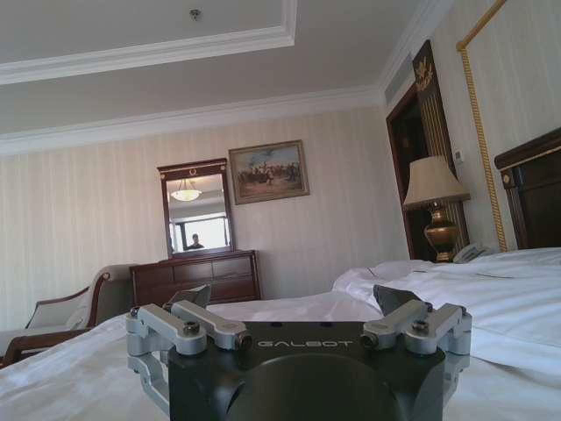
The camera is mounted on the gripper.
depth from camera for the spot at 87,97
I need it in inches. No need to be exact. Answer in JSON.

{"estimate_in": 125}

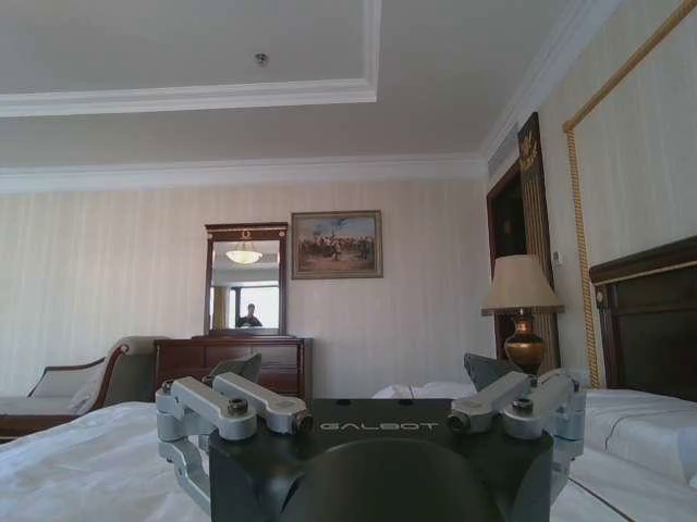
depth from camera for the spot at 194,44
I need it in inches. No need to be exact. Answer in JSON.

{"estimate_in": 98}

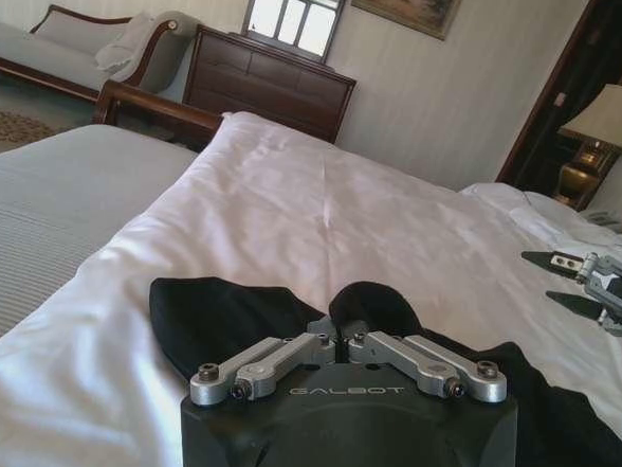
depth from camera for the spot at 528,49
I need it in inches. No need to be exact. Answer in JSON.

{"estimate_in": 131}

